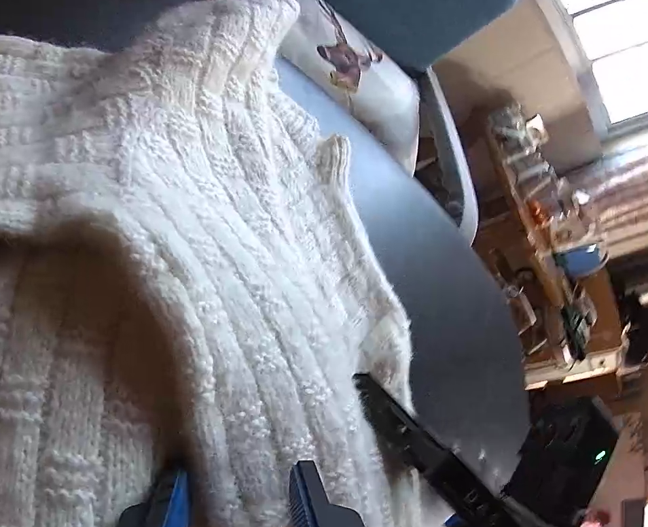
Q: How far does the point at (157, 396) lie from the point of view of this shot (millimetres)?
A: Its depth is about 115 millimetres.
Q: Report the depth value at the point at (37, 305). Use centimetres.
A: Estimated at 11.0 centimetres.
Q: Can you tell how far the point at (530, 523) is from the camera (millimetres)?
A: I'd say 173 millimetres.
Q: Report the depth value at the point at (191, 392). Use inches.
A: 4.6 inches, roughly.
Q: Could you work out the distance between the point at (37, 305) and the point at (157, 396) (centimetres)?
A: I'd say 5.0 centimetres.
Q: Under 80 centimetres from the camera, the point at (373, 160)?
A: yep
